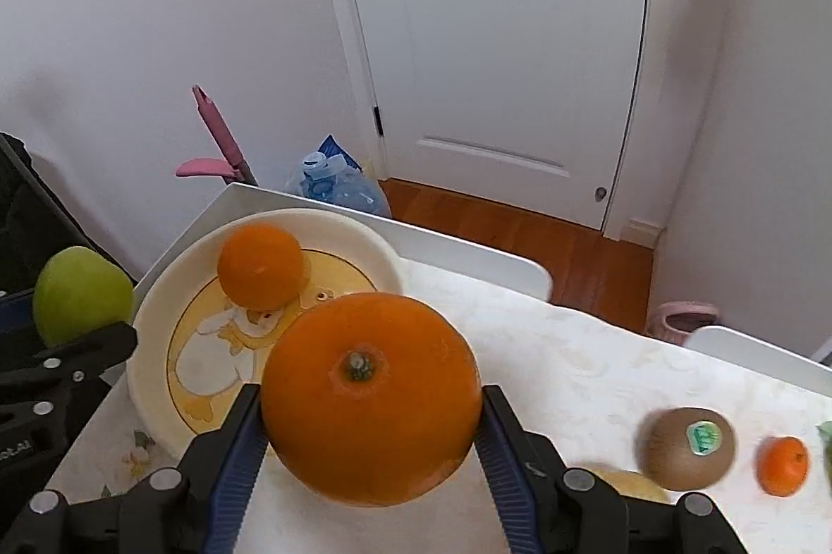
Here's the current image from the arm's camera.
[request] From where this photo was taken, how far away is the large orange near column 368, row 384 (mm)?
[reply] Around 94 millimetres
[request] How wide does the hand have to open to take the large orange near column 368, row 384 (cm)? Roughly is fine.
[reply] Around 5 centimetres
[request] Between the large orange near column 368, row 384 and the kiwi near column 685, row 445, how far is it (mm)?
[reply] Around 190 millimetres
